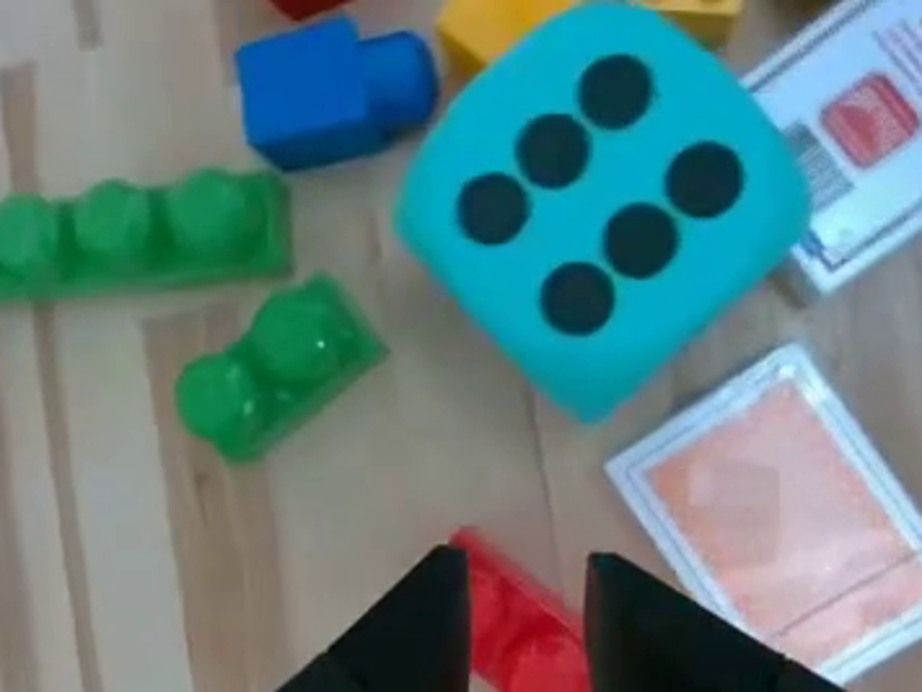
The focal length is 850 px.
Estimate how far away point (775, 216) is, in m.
0.19
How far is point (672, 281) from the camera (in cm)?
18.8
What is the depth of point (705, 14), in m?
0.24
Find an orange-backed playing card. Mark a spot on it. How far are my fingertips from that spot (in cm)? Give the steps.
Where the fingertips would meet: pixel (532, 581), depth ≈ 10.9 cm
Orange-backed playing card: pixel (767, 498), depth ≈ 24.6 cm
Forward = object depth − fingertip depth = 24.6 − 10.9 = 13.7 cm
Right of the fingertips ≈ 8.3 cm
Down from the fingertips ≈ -0.1 cm
Straight-line distance = √(forward² + right² + down²) = √(13.7² + 8.3² + (-0.1)²) = 16.0 cm
